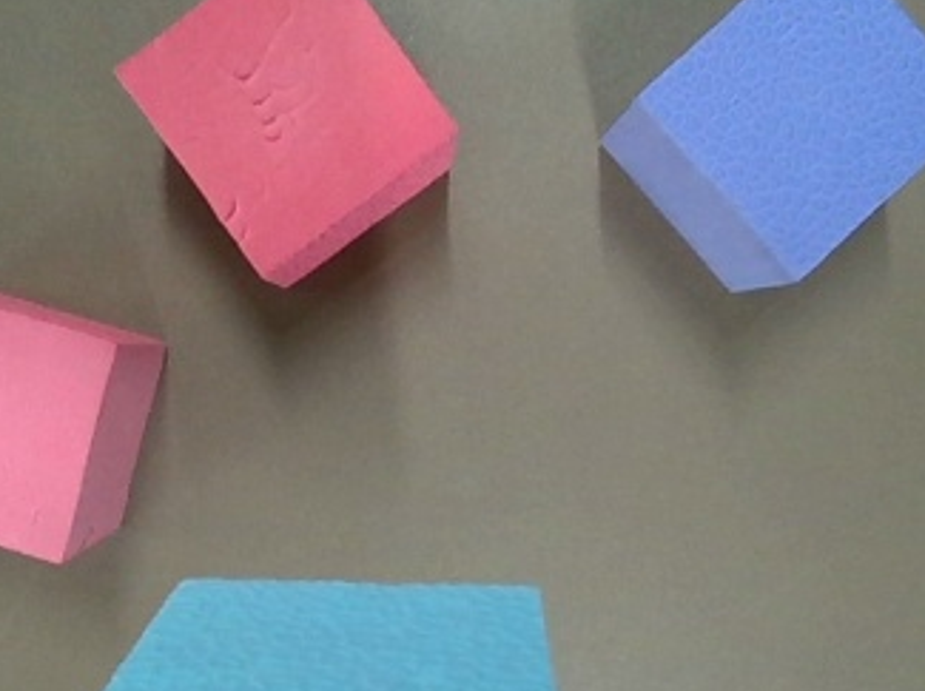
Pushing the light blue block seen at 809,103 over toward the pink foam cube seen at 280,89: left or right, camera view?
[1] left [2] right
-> 1
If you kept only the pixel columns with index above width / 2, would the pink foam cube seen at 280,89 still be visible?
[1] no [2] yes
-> 1
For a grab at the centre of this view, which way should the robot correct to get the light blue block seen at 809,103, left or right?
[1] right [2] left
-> 1
